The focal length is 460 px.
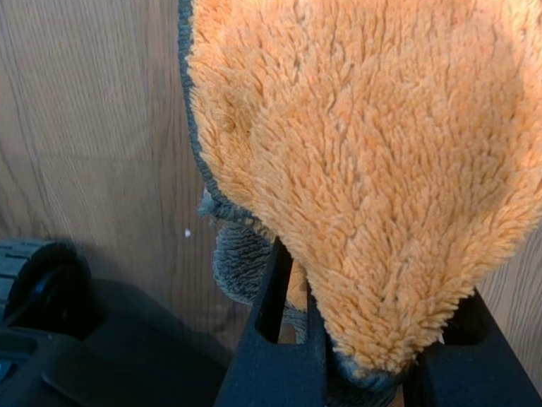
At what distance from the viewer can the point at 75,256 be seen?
54.5 centimetres

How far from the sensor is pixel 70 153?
1.626ft

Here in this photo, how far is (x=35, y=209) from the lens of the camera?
0.531 meters

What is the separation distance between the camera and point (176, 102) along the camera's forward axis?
455mm

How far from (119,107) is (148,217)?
0.121 metres

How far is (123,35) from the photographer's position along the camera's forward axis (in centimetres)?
43.8

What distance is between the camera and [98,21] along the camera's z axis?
0.436 m

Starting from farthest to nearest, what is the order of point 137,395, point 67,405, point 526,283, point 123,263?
point 123,263, point 526,283, point 137,395, point 67,405

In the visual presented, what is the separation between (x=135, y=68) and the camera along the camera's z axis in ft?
1.472

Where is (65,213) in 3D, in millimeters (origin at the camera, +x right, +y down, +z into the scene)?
(-226, 11, 526)

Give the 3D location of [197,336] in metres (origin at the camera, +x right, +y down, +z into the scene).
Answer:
(-0.090, 0.165, 0.568)

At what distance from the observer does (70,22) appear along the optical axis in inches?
17.36

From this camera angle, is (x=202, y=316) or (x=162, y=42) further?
(x=202, y=316)

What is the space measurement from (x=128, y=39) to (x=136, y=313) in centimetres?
31.6

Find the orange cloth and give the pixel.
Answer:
(402,138)

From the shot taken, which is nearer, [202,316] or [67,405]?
[67,405]

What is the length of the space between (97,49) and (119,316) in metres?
0.308

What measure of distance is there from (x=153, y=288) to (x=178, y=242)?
75 millimetres
